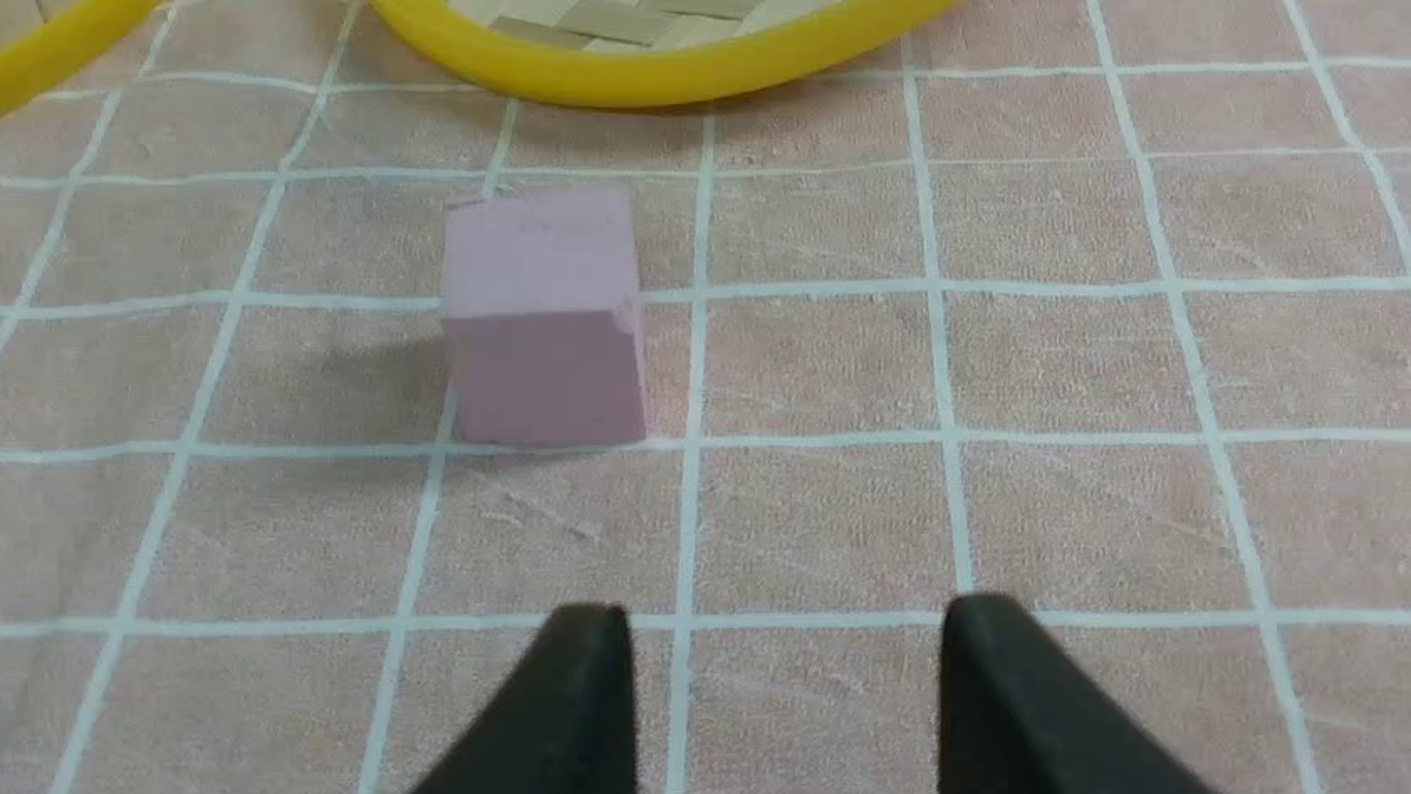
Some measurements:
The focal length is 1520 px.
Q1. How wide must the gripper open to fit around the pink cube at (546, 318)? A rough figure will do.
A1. 0.03 m

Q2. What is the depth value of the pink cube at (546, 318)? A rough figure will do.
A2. 0.26 m

